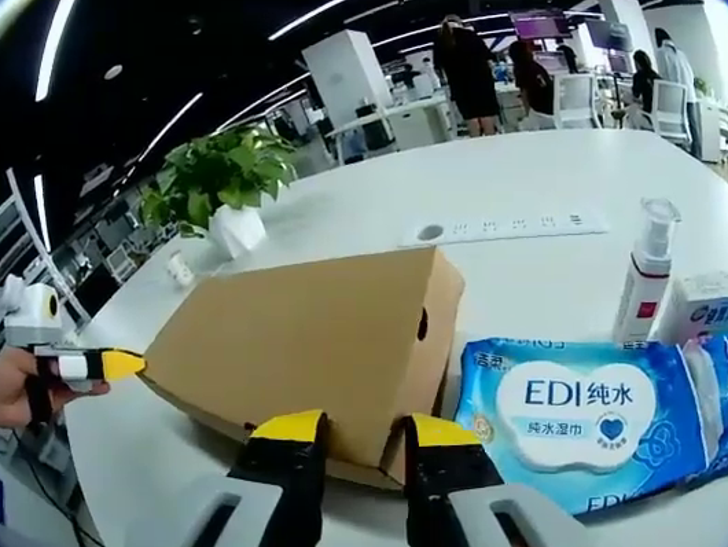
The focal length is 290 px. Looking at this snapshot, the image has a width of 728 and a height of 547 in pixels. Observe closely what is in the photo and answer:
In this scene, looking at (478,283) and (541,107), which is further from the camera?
(541,107)

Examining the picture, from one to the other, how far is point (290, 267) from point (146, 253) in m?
5.20

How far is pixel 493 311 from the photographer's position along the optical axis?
25.4 centimetres

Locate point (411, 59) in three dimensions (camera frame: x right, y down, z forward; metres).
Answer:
(0.986, -4.483, 4.812)

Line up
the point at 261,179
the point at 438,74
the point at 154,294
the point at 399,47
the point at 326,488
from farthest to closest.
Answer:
the point at 399,47 > the point at 438,74 > the point at 154,294 > the point at 261,179 > the point at 326,488

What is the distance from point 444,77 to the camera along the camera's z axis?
2102 mm

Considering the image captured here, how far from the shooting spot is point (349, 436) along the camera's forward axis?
0.11 meters

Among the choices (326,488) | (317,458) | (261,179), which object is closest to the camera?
(317,458)

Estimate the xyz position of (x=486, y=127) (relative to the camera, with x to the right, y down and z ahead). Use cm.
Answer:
(110.4, -132.3, 220.8)

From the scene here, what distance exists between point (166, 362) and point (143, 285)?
0.98 metres

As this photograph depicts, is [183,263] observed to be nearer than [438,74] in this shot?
Yes

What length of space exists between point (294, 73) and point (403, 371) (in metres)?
6.35

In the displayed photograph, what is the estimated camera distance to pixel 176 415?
0.906 ft

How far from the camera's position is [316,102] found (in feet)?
16.38

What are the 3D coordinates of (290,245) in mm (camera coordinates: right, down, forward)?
(-149, -57, 573)

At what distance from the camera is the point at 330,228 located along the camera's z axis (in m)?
0.56

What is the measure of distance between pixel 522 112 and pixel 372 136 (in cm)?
231.9

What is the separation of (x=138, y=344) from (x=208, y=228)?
318 mm

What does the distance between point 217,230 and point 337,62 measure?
5.18 m

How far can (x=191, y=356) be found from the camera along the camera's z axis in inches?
7.56

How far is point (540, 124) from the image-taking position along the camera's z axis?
6.510ft

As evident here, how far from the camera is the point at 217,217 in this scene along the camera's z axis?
56.7 cm

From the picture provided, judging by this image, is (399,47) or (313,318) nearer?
(313,318)
